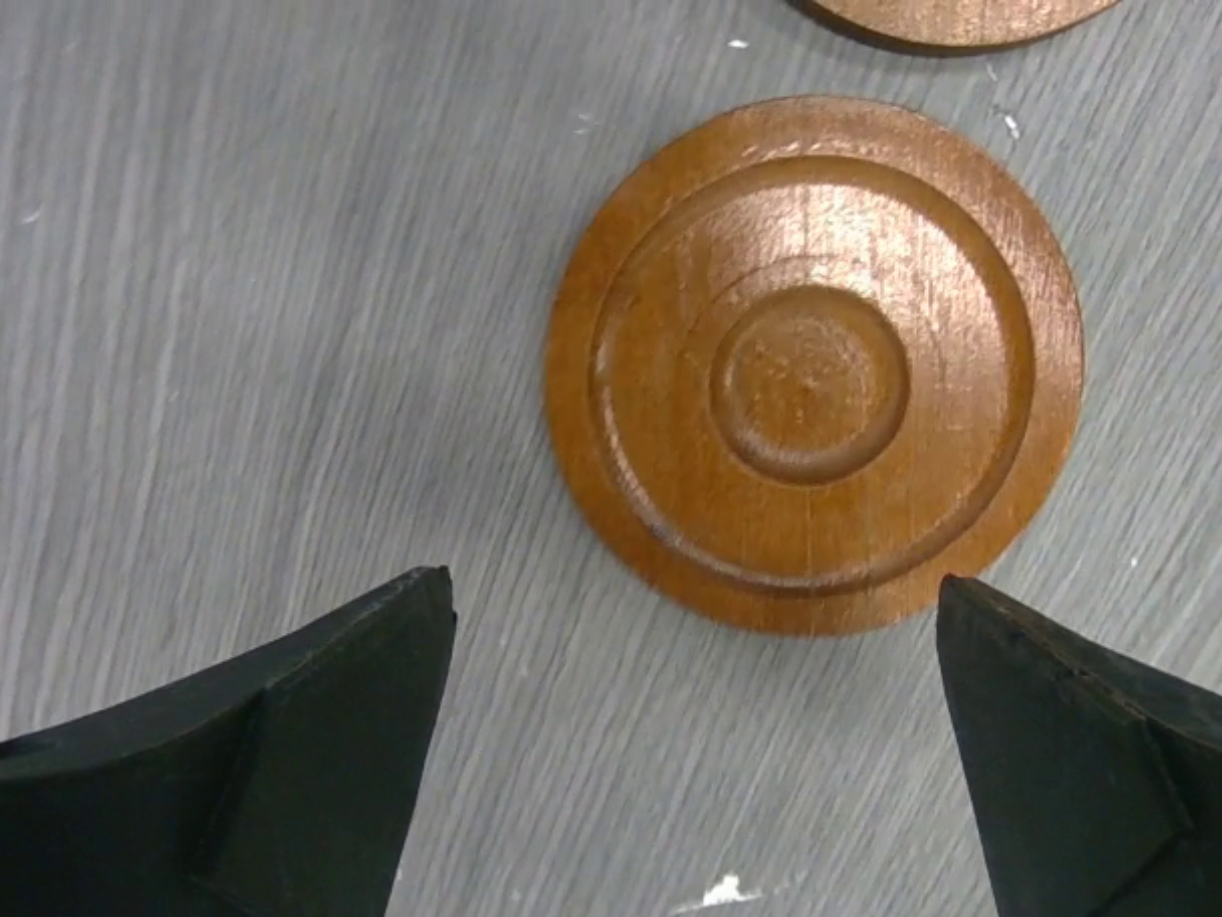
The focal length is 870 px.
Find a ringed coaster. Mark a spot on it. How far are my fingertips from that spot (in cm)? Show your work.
Where the fingertips would meet: pixel (692, 592), depth ≈ 14.9 cm
Ringed coaster: pixel (817, 330), depth ≈ 17.8 cm
Ahead = object depth - fingertip depth = 17.8 - 14.9 = 2.9 cm
Right of the fingertips ≈ 2.5 cm
Down from the fingertips ≈ -5.0 cm
Straight-line distance = √(ahead² + right² + down²) = √(2.9² + 2.5² + (-5.0)²) = 6.3 cm
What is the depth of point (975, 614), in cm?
12.9
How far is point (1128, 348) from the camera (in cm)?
18.5
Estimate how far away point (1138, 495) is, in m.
0.194
